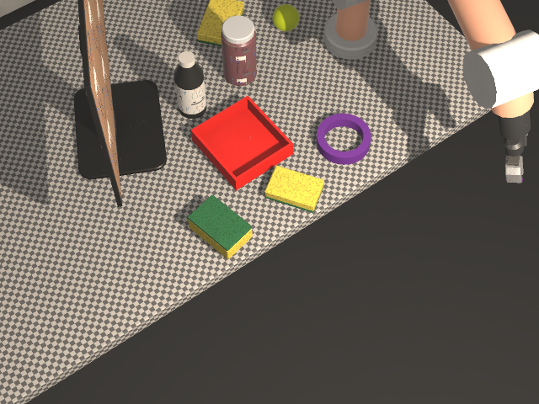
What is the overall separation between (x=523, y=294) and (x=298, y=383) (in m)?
0.690

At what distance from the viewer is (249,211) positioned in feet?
5.745

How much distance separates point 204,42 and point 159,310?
614mm

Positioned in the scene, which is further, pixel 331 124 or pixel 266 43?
pixel 266 43

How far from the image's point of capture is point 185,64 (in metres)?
1.737

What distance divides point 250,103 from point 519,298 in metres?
1.173

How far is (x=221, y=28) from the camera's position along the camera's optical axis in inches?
76.71

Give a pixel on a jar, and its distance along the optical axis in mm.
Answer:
(239, 50), 1802 mm

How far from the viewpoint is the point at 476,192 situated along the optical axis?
280.6cm

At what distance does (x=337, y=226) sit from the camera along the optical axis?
2746mm

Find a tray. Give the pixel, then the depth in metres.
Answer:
(242, 142), 1.828 metres

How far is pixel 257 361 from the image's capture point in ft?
8.306

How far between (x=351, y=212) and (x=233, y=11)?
0.964 meters

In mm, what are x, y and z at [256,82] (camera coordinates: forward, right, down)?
(1909, -27, -246)

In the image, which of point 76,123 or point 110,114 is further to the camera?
point 76,123

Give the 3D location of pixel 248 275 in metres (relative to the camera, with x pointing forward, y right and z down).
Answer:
(2.665, -0.059, 0.210)

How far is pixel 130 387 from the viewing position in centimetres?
249.5

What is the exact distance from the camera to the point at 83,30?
1.359 metres

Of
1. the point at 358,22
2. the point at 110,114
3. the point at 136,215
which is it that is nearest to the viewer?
the point at 110,114
